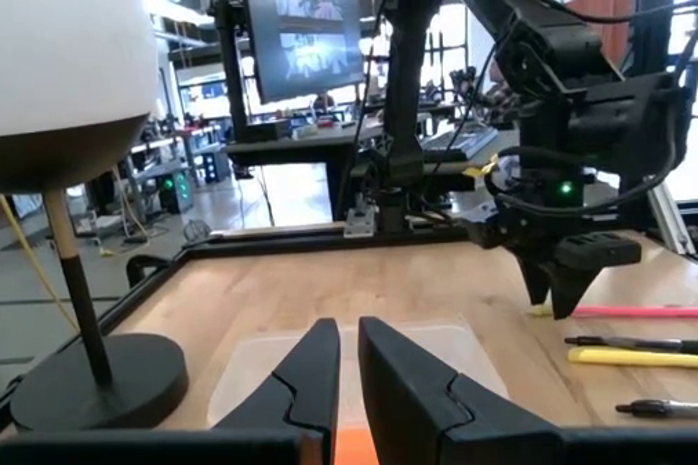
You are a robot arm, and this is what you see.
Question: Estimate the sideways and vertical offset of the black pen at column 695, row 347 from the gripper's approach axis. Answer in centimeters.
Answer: 32.2 centimeters to the right, 14.7 centimeters down.

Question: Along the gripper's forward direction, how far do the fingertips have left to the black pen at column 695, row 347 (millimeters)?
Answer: About 230 millimeters.

